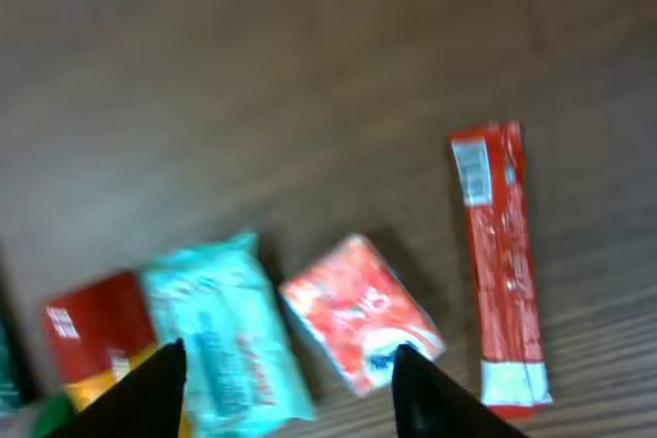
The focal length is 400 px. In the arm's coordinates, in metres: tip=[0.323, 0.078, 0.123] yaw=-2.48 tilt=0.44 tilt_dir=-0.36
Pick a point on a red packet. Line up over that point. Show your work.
Red packet: pixel (363, 309)
Going straight down, the gripper lands at: (341, 274)
Gap right in the image ≈ 0.011 m
Gap up in the image ≈ -0.019 m
Image right, in the arm's axes = (cos(yaw), sin(yaw)) = (cos(-2.48), sin(-2.48)) = (-0.789, -0.614)
Image up, in the arm's axes = (-sin(yaw), cos(yaw)) = (0.614, -0.789)
Move = gap right × image right + gap up × image up = 0.011 × (-0.789, -0.614) + (-0.019) × (0.614, -0.789) = (-0.020, 0.008) m
Goal = tip + move = (0.323, 0.078) + (-0.020, 0.008) = (0.303, 0.086) m
Length of the move = √((-0.020)² + 0.008²) = 0.022 m
Already lined up (within 0.02 m)? 0.022 ≥ 0.02, so no
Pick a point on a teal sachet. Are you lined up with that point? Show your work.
Teal sachet: pixel (226, 329)
Going straight down, the gripper lands at: (341, 274)
Gap right in the image ≈ -0.065 m
Gap up in the image ≈ -0.036 m
Image right, in the arm's axes = (cos(yaw), sin(yaw)) = (cos(-2.48), sin(-2.48)) = (-0.789, -0.614)
Image up, in the arm's axes = (-sin(yaw), cos(yaw)) = (0.614, -0.789)
Move = gap right × image right + gap up × image up = -0.065 × (-0.789, -0.614) + (-0.036) × (0.614, -0.789) = (0.029, 0.068) m
Goal = tip + move = (0.323, 0.078) + (0.029, 0.068) = (0.352, 0.146) m
Length of the move = √(0.029² + 0.068²) = 0.074 m
Lined up (within 0.02 m)? 0.074 ≥ 0.02, so no
